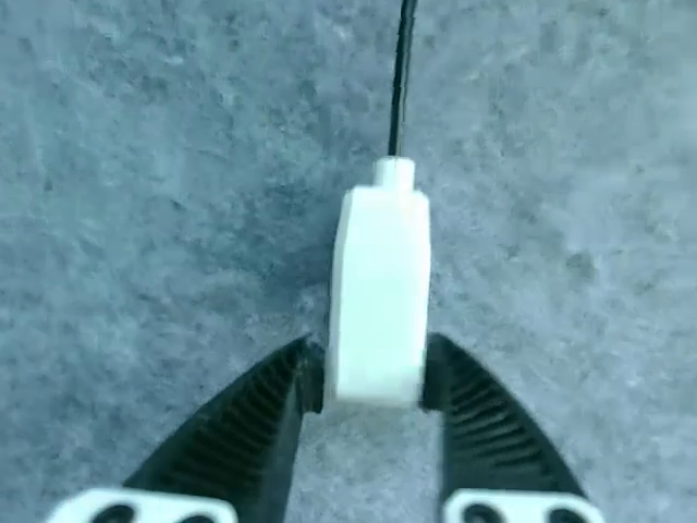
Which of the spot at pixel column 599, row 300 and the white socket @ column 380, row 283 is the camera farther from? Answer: the spot at pixel column 599, row 300
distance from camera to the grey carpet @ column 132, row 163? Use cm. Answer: 11.9cm
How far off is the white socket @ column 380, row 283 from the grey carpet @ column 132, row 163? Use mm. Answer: 68mm
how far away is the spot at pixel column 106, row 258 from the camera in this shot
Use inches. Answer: 4.7in
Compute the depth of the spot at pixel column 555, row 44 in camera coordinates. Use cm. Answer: 13.1cm
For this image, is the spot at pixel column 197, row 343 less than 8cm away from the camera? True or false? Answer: false
